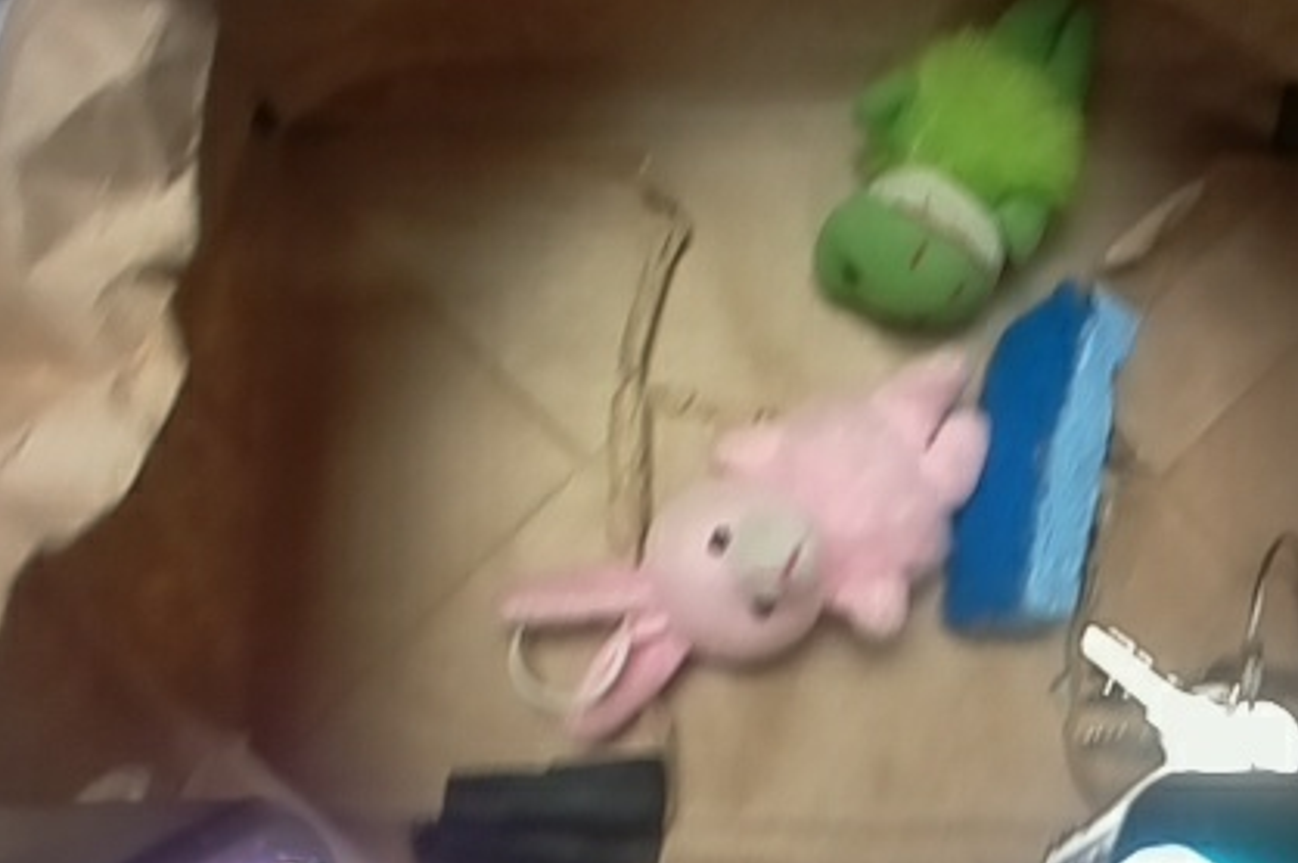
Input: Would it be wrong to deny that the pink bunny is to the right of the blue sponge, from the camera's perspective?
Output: no
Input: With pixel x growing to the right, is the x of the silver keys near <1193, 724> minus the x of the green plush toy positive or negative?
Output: positive
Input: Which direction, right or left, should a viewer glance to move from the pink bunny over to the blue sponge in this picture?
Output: right
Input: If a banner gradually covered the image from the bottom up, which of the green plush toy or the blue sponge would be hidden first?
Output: the blue sponge
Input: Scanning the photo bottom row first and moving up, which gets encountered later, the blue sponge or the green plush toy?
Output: the green plush toy
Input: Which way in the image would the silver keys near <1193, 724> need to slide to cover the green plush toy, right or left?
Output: left
